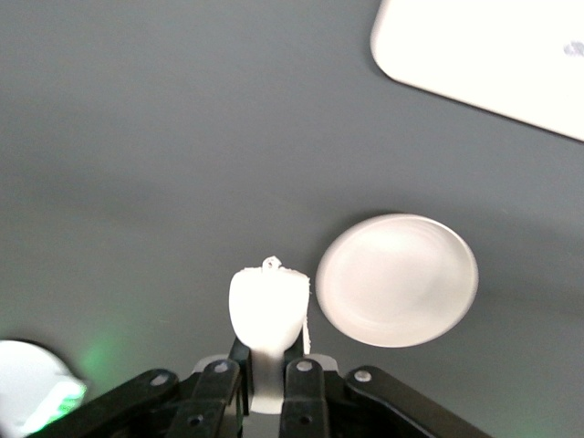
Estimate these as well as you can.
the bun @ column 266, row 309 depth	5.1 in.
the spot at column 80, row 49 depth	15.4 in.
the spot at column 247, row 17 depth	14.5 in.
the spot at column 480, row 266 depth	18.3 in.
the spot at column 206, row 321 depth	20.7 in.
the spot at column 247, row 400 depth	5.2 in.
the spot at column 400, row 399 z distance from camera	3.9 in.
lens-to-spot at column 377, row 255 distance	18.1 in.
